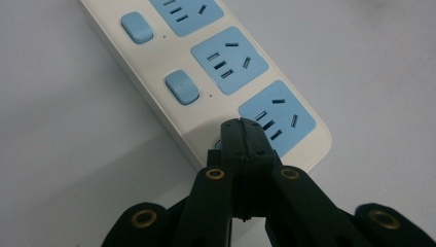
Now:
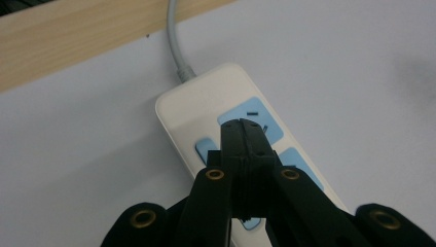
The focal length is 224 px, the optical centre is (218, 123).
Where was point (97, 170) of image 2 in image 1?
[6, 69]
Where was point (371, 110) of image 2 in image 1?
[321, 16]
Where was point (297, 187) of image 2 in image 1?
on the gripper
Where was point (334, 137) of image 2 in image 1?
[284, 40]
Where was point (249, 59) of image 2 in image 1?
out of view
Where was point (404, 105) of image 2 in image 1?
[352, 13]
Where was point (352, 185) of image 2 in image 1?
[303, 85]
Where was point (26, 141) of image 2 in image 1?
out of view
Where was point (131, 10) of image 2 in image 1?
out of view
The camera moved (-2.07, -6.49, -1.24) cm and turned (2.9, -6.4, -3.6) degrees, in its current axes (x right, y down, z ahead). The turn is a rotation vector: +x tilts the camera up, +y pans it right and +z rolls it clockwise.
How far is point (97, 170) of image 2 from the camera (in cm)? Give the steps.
In image 1: (6, 69)
Lens distortion: small
Without the rotation = (6, 69) rotated by (-2.9, 6.4, 3.6) degrees = (54, 74)
Parallax in y = 74 - 170 = -96 px
Pixels from centre = 74 - 123 = -49 px
Depth = (focal length × move down - pixels from centre × move ahead) / parallax = (224 × (-6.49) - (-49) × (-1.24)) / (-96) = (-1453.76 - 60.76) / (-96) = -1514.52 / (-96) = 15.8 cm
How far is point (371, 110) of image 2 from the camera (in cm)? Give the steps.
In image 1: (321, 16)
Lens distortion: small
Without the rotation = (321, 16) rotated by (-2.9, 6.4, 3.6) degrees = (357, 31)
Parallax in y = 31 - 110 = -79 px
Pixels from centre = 31 - 123 = -92 px
Depth = (focal length × move down - pixels from centre × move ahead) / parallax = (224 × (-6.49) - (-92) × (-1.24)) / (-79) = (-1453.76 - 114.08) / (-79) = -1567.84 / (-79) = 19.8 cm
